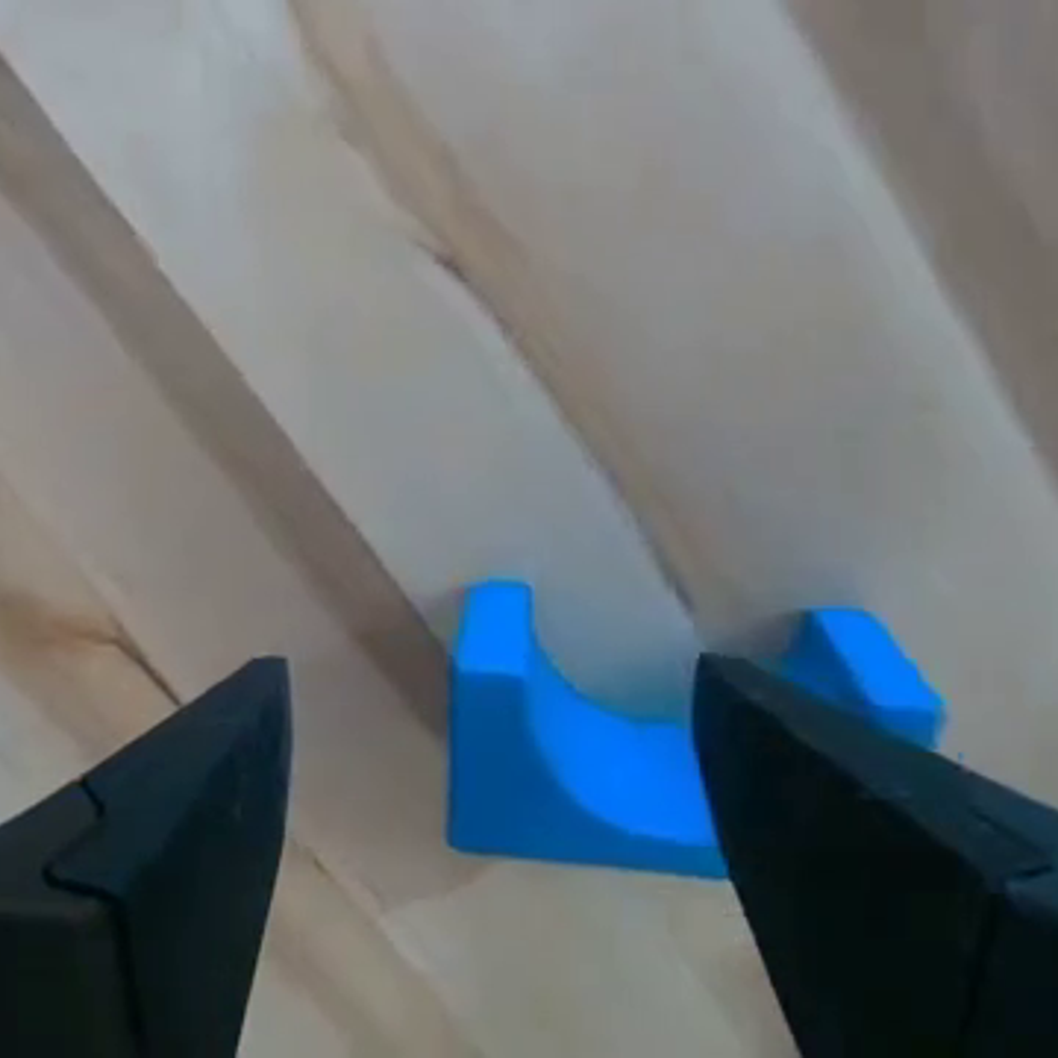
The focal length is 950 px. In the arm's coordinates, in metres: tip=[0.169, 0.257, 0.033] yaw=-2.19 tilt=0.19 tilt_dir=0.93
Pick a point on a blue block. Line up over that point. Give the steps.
Blue block: pixel (580, 792)
Going straight down, the gripper lands at: (523, 605)
Error right in the image ≈ 0.009 m
Error up in the image ≈ -0.023 m
Image right, in the arm's axes = (cos(yaw), sin(yaw)) = (cos(-2.19), sin(-2.19)) = (-0.580, -0.814)
Image up, in the arm's axes = (-sin(yaw), cos(yaw)) = (0.814, -0.580)
Move = error right × image right + error up × image up = 0.009 × (-0.580, -0.814) + (-0.023) × (0.814, -0.580) = (-0.024, 0.006) m
Goal = tip + move = (0.169, 0.257) + (-0.024, 0.006) = (0.145, 0.263) m
Length of the move = √((-0.024)² + 0.006²) = 0.025 m
Lined up to begin with (within 0.02 m)? 0.025 ≥ 0.02, so no
